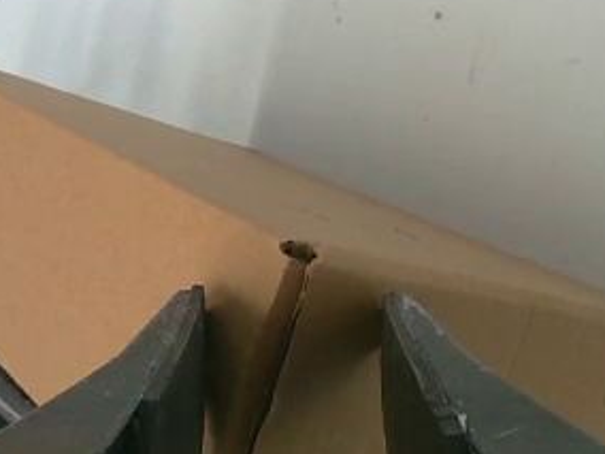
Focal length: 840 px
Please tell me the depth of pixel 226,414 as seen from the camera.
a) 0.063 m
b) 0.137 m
b) 0.137 m
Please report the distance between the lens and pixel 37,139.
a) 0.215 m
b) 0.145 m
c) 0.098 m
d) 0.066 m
a) 0.215 m
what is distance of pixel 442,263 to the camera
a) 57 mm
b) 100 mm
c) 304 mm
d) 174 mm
d) 174 mm
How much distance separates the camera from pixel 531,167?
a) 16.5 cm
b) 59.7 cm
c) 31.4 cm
c) 31.4 cm
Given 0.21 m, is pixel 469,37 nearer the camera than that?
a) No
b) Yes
a) No
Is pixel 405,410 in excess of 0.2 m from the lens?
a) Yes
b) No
b) No
